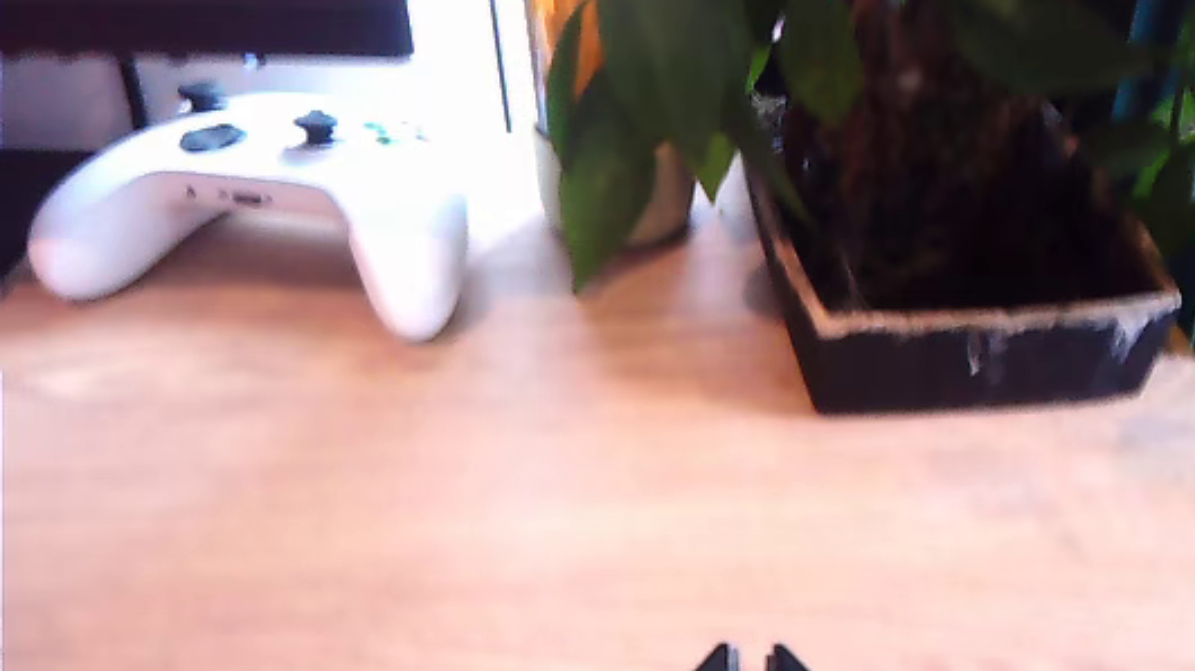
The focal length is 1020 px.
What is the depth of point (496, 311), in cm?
38.1
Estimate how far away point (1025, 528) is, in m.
0.301
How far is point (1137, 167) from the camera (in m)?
0.357
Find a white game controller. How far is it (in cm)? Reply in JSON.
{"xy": [257, 151], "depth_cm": 36.9}
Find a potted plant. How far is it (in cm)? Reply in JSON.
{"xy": [887, 61], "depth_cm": 32.9}
